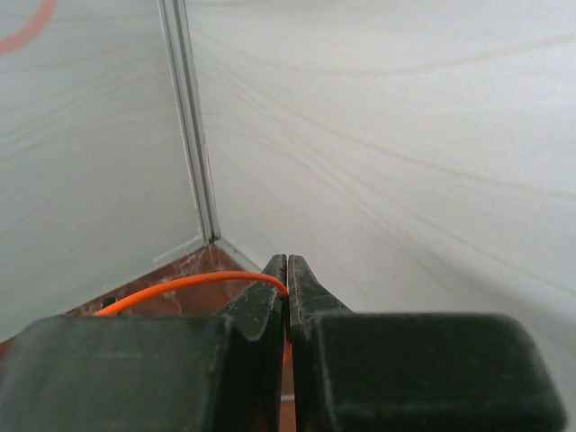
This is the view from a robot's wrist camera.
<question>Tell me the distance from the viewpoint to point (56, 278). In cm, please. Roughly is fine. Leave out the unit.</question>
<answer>64</answer>
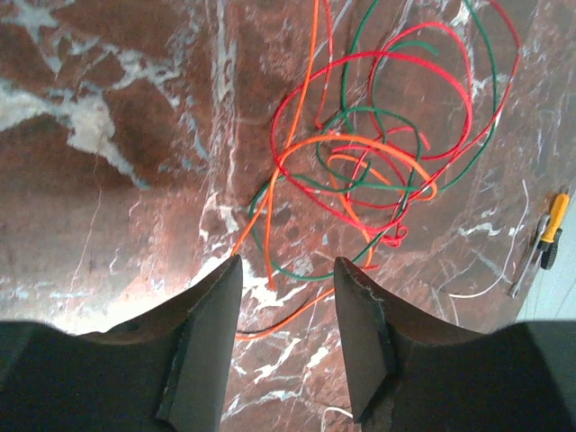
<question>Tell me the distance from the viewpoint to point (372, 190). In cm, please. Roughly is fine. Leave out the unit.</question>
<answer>25</answer>
